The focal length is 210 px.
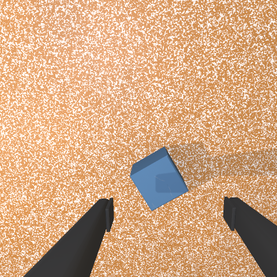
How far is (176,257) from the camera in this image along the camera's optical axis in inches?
8.53

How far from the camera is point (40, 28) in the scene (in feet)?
0.608

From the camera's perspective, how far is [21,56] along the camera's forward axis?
0.624 feet

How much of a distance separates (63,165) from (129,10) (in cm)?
15.1

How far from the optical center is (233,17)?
0.176 meters

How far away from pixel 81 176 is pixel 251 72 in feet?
0.604

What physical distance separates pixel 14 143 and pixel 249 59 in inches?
8.91

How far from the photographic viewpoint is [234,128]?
0.192m

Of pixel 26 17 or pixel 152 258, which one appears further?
pixel 152 258

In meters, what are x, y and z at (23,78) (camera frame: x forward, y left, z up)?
(0.193, 0.101, 0.053)

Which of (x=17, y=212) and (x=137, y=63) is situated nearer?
(x=137, y=63)

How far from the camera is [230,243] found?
0.694 ft

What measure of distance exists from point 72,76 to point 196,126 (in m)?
0.121

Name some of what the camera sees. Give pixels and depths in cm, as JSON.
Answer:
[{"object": "block", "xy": [158, 179], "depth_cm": 16.7}]

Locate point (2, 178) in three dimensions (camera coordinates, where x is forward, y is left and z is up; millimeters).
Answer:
(210, 129, -38)

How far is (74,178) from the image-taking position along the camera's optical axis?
0.207m

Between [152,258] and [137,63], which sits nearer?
[137,63]

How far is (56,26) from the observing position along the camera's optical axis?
0.185m
